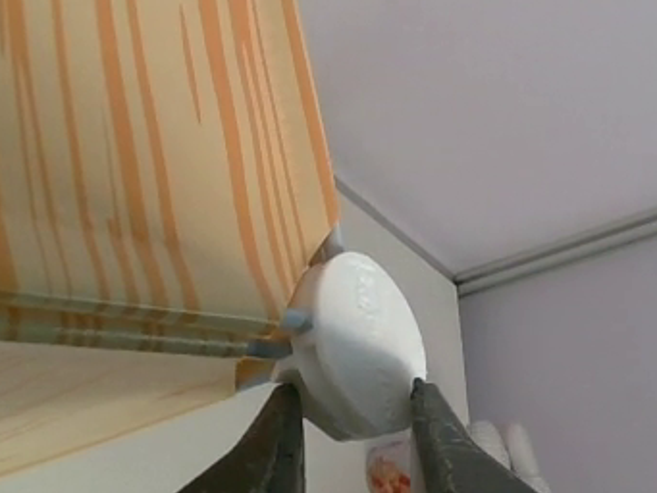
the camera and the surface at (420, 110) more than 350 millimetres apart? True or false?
true

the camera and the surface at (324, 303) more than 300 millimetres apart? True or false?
false

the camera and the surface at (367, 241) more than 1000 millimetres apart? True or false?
false

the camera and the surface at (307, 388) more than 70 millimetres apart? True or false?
true

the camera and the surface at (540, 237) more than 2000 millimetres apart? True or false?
false

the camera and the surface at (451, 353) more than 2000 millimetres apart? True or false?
false

